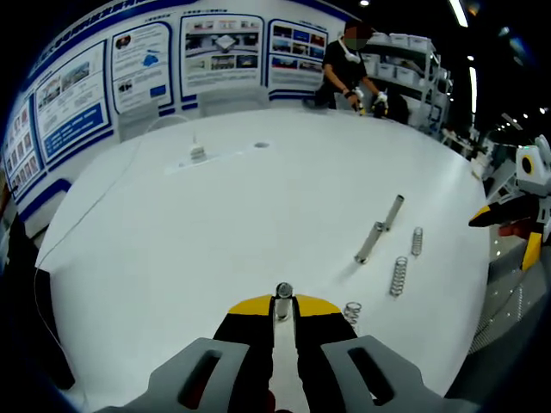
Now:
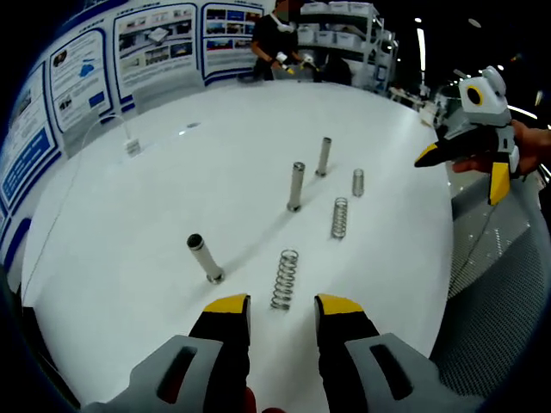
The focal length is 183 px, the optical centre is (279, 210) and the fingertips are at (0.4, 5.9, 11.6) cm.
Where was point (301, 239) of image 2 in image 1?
[364, 292]
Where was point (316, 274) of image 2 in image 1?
[371, 326]
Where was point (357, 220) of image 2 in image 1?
[413, 280]
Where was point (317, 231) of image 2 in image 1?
[377, 285]
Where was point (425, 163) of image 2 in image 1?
[477, 224]
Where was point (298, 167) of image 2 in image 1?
[378, 227]
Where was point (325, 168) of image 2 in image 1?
[391, 223]
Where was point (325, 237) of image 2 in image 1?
[384, 292]
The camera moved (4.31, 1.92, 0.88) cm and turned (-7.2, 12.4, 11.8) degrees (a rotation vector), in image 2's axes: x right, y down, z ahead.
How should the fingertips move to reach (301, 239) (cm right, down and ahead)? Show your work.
In image 1: (364, 292)
Lens distortion: too large to triangulate
Estimated depth ≈ 18.2 cm
Right of the camera = (x - centre x) * depth / focal length = (301 - 279) * 18.2 / 183 = 2.2 cm
Down from the camera = (y - centre y) * depth / focal length = (239 - 210) * 18.2 / 183 = 2.9 cm
Offset = (right, down, depth) - fingertips = (2.2, 2.9, 18.2) - (0.4, 5.9, 11.6) = (1.8, -3.0, 6.6) cm
Would closing now pinch that exact spot? no
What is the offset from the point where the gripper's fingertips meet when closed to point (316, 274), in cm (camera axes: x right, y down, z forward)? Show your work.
In image 1: (371, 326)
Lens distortion: too large to triangulate
Estimated depth ≈ 15.6 cm
Right of the camera ≈ 3.4 cm
Down from the camera ≈ 5.8 cm
Offset = (right, down, depth) - fingertips = (3.4, 5.8, 15.6) - (0.4, 5.9, 11.6) = (3.0, -0.1, 4.0) cm
Would closing now pinch that exact spot? no
